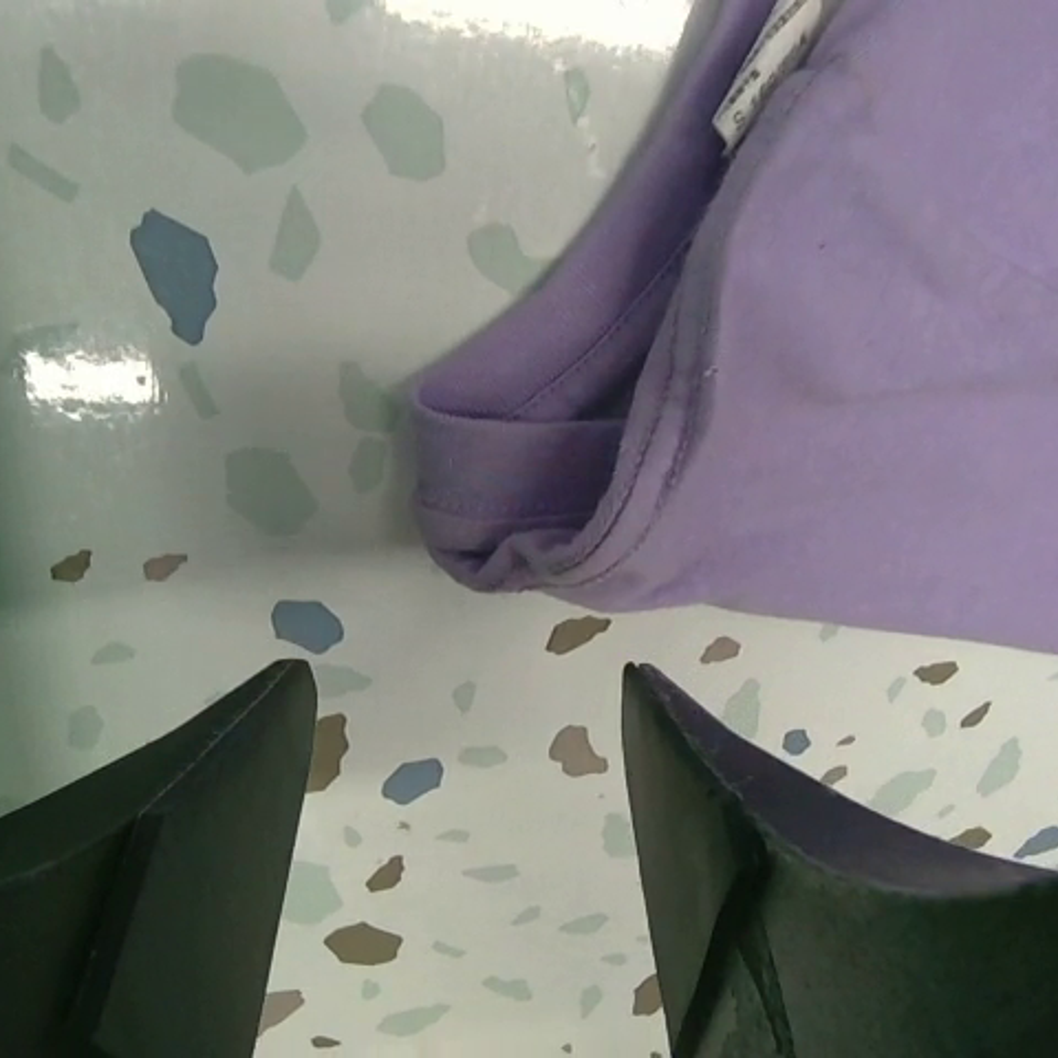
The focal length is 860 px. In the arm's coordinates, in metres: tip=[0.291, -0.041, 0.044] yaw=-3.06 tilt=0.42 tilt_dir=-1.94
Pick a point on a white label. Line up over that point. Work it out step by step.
White label: pixel (750, 87)
Where the gripper would land: (437, 574)
Offset right in the image: about 0.057 m
Offset up in the image: about 0.093 m
Image right, in the arm's axes = (cos(yaw), sin(yaw)) = (cos(-3.06), sin(-3.06)) = (-0.997, -0.082)
Image up, in the arm's axes = (-sin(yaw), cos(yaw)) = (0.082, -0.997)
Move = offset right * image right + offset up * image up = 0.057 * (-0.997, -0.082) + 0.093 * (0.082, -0.997) = (-0.049, -0.097) m
New position = tip + move = (0.291, -0.041) + (-0.049, -0.097) = (0.242, -0.138) m
Length of the move = sqrt((-0.049)^2 + (-0.097)^2) = 0.109 m
Lined up to begin with (within 0.02 m)? 0.109 >= 0.02, so no
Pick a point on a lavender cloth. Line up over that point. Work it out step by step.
Lavender cloth: pixel (867, 373)
Where the gripper would land: (437, 574)
Offset right in the image: about 0.091 m
Offset up in the image: about 0.040 m
Image right, in the arm's axes = (cos(yaw), sin(yaw)) = (cos(-3.06), sin(-3.06)) = (-0.997, -0.082)
Image up, in the arm's axes = (-sin(yaw), cos(yaw)) = (0.082, -0.997)
Move = offset right * image right + offset up * image up = 0.091 * (-0.997, -0.082) + 0.040 * (0.082, -0.997) = (-0.087, -0.047) m
New position = tip + move = (0.291, -0.041) + (-0.087, -0.047) = (0.204, -0.088) m
Length of the move = sqrt((-0.087)^2 + (-0.047)^2) = 0.099 m
Lined up to begin with (within 0.02 m)? 0.099 >= 0.02, so no
